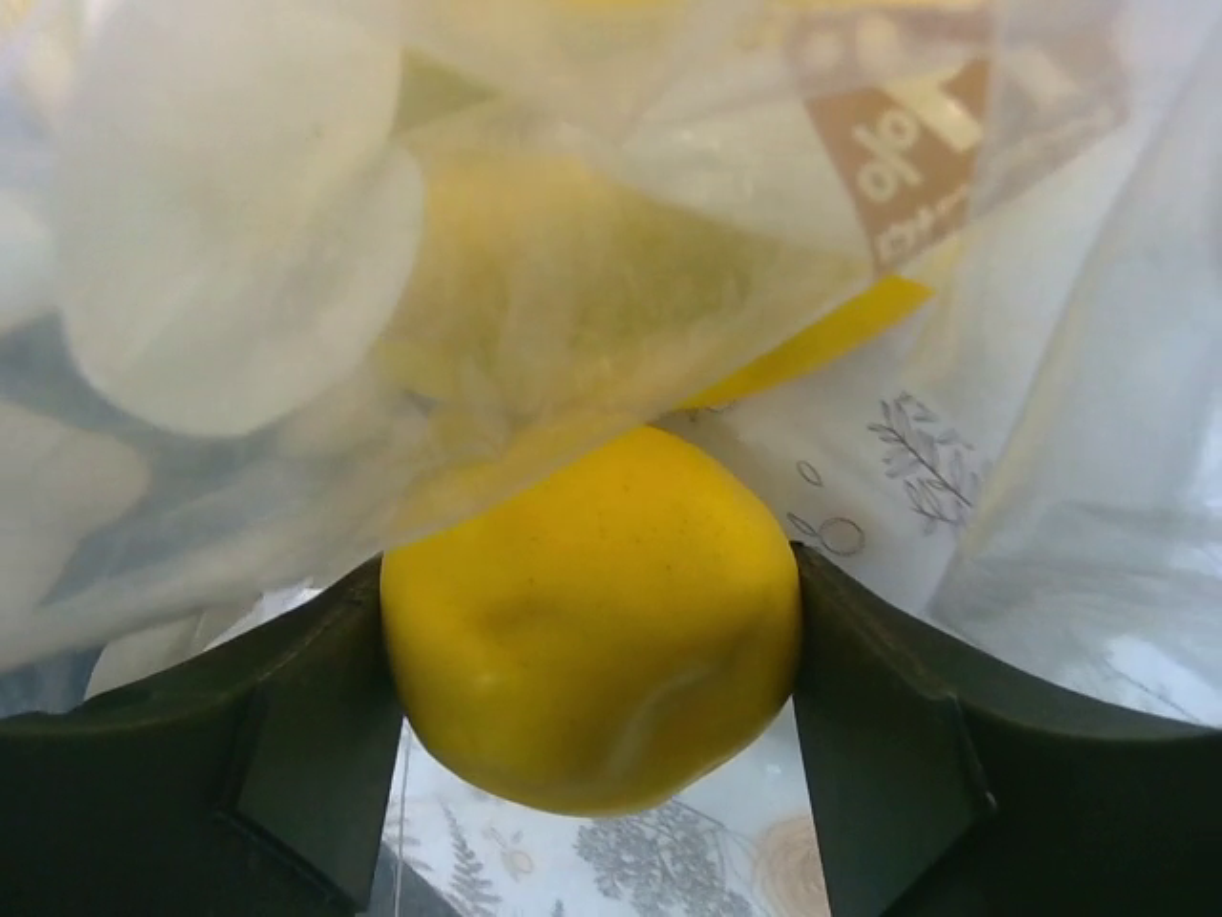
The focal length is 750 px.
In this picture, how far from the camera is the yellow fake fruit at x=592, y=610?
106 millimeters
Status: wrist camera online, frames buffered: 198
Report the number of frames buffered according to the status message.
198 frames
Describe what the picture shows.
A dark gripper holds a rounded yellow object that looks like a fruit, with translucent plastic packaging above it and a pale surface printed with plant drawings below.
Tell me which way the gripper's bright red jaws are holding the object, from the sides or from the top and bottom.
The jaws are black, not red, and they hold the object from its left and right sides.
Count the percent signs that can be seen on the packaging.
One
